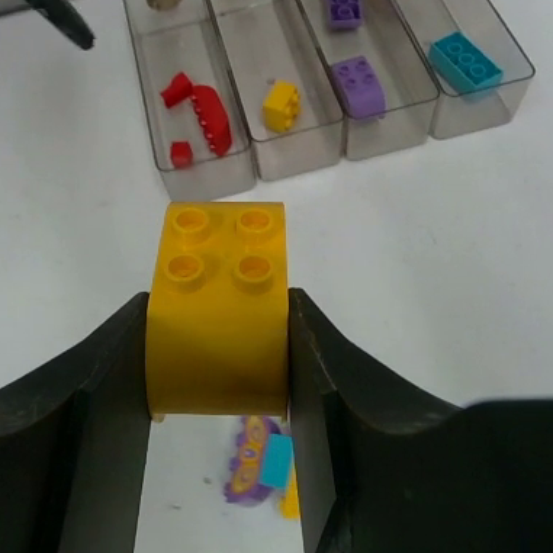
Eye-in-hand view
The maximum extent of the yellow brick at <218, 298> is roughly 0.053 m.
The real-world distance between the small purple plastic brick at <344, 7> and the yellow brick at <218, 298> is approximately 0.503 m.
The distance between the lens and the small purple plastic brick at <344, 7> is 0.562 m.
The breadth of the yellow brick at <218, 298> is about 0.031 m.
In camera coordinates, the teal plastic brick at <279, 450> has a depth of 0.366 m.
